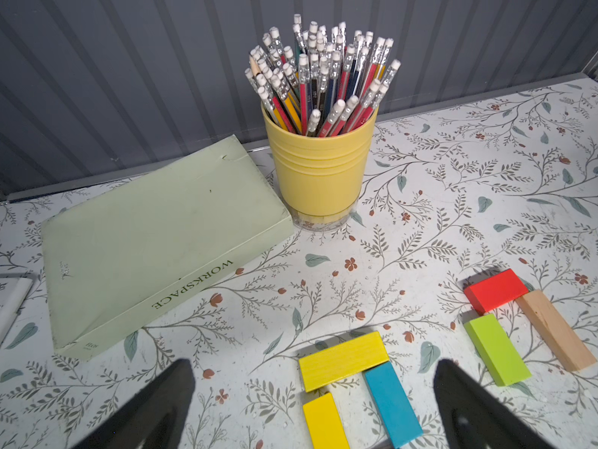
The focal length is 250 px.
[request] Starting at the yellow block at x=326, y=366 in the picture, which horizontal direction leads away from the pale green book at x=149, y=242, left or right?
[reply] right
[request] If the picture stays fixed, which way must the frame move to put the pale green book in the centre, right or left?
[reply] left
[request] If a report wrongly lists one of the yellow block at x=326, y=366 or the pale green book as the larger, which one does it list?
[reply] the yellow block
[request] Pulling a string tight with the yellow block at x=326, y=366 as the anchor and the red block at x=502, y=288 as the far end, which way does it stretch in the image, left or right?
[reply] right
[request] Would the claim that the yellow block at x=326, y=366 is smaller than the pale green book be incorrect for the real objects?
[reply] no
[request] In standard pixel coordinates, does the teal block at x=399, y=419 have a smaller x-coordinate than the lime green block at x=507, y=368?
[reply] yes
